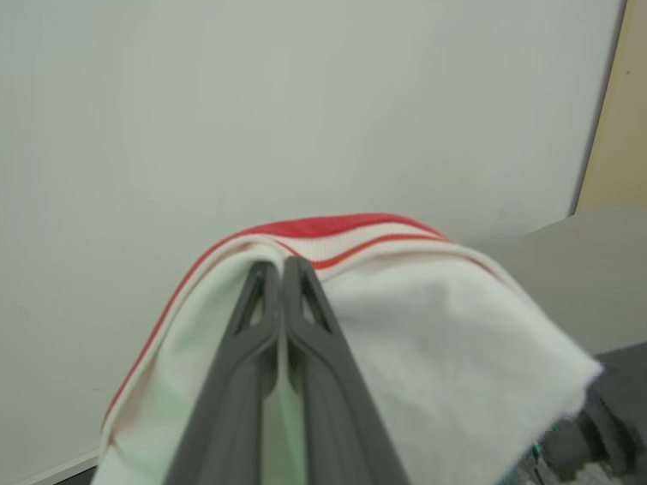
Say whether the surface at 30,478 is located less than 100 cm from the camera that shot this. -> yes
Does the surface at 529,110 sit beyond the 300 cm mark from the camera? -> no
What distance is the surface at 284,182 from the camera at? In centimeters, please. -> 79.8 cm
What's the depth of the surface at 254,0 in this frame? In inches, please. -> 25.5 in
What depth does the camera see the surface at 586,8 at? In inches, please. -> 53.6 in
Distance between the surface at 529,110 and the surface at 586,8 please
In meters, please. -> 0.395 m
